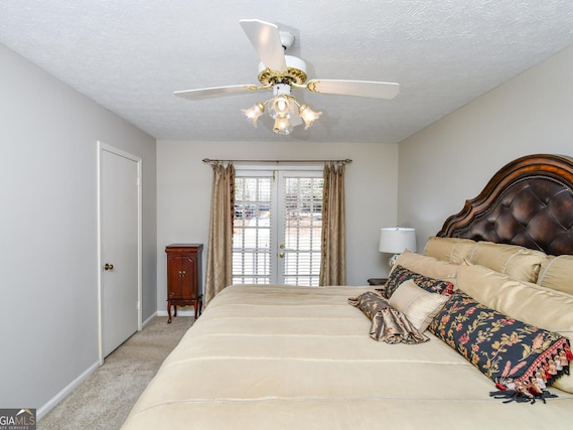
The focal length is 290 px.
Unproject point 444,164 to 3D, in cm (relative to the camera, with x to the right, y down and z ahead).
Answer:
(165, -52, 294)

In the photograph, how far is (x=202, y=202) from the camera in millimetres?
4195

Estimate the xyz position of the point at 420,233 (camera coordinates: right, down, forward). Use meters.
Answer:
(1.62, 0.22, 3.42)

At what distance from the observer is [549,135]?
1792 millimetres

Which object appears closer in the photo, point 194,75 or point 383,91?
point 383,91

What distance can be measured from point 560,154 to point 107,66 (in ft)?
9.92

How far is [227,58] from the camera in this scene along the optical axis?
74.3 inches

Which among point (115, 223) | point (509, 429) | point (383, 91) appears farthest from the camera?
point (115, 223)

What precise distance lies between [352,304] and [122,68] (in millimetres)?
2394

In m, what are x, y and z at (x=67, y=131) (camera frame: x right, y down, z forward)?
(-1.79, -0.69, 2.42)

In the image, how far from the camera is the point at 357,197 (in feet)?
13.7

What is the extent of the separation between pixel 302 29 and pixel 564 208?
175cm

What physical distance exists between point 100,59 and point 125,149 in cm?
150

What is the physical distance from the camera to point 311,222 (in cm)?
419

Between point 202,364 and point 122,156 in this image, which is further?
point 122,156

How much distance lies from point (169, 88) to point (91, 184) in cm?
119

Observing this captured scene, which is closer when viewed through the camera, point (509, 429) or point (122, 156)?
point (509, 429)

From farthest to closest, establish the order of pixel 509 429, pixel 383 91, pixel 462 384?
1. pixel 383 91
2. pixel 462 384
3. pixel 509 429

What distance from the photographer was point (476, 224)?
7.51ft

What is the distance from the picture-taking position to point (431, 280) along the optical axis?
1.98 meters

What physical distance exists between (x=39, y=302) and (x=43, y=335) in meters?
0.26

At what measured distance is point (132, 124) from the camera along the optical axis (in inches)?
135

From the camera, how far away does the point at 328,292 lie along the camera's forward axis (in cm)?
254
